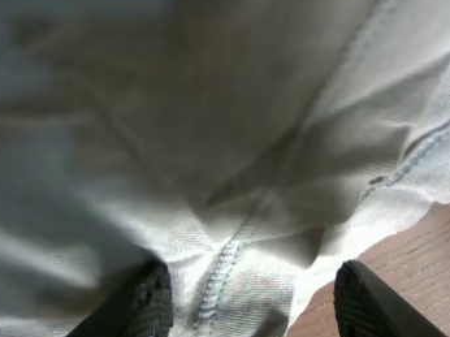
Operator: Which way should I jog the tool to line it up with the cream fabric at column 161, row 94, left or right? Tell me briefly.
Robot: Going by the photo, left.
